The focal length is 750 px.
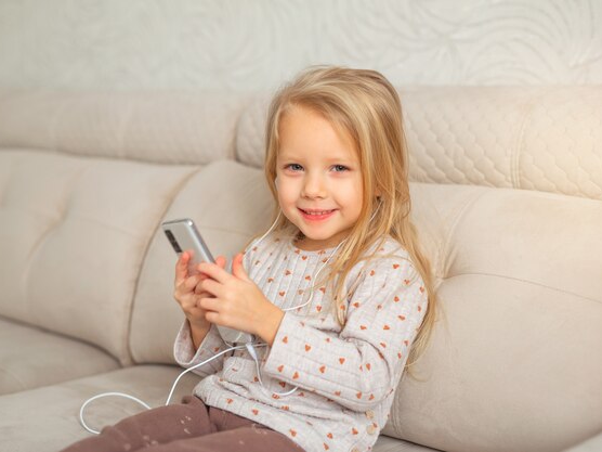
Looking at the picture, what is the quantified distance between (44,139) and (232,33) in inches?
25.6

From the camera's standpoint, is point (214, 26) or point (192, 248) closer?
point (192, 248)

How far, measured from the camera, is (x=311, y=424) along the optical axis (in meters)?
1.07

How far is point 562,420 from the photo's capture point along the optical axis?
1.01 metres

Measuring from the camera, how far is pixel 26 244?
1834 millimetres

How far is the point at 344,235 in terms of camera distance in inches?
48.6

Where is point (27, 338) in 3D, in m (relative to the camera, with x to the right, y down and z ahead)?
(-0.61, 0.25, 1.69)

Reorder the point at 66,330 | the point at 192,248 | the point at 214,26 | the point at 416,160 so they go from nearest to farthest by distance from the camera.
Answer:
the point at 192,248 → the point at 416,160 → the point at 66,330 → the point at 214,26

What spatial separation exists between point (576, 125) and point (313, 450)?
0.65 meters

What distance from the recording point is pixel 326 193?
1147 mm

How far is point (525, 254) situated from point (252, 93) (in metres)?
0.93

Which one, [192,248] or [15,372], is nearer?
[192,248]

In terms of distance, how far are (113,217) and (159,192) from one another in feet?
0.39

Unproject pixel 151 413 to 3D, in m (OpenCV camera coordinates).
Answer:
(-0.22, 0.27, 1.08)

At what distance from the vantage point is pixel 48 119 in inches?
86.4

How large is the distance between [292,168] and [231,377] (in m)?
0.34

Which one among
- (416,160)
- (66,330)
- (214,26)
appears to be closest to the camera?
(416,160)

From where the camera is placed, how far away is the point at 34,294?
1750 mm

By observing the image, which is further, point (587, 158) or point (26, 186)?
point (26, 186)

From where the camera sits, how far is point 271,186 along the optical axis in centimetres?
133

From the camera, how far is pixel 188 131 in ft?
6.00

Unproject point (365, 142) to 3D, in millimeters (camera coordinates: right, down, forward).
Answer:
(98, -127, 1142)

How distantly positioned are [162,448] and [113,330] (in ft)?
2.36
